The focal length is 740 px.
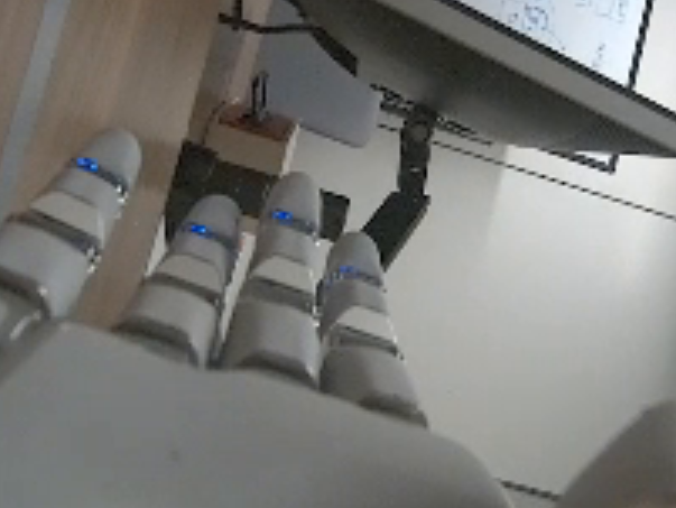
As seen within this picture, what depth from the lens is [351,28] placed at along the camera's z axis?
606mm

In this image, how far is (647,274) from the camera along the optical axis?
2.246 meters

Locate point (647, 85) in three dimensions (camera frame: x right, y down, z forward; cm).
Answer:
(99.1, -49.7, 224.3)

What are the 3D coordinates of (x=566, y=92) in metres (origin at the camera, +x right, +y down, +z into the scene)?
(0.178, -0.116, 0.550)

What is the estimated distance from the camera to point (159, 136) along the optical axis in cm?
45.3

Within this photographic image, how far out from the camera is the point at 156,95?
1.383ft

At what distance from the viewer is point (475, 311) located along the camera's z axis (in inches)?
88.87

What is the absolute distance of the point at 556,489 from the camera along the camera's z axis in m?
2.259

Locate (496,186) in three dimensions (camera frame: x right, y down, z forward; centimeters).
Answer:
(49.7, -19.7, 225.2)

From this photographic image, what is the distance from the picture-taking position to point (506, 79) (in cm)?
56.6

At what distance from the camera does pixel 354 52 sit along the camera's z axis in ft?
2.131

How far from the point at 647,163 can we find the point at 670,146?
1.847 m

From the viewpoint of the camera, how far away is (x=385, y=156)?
2163 millimetres
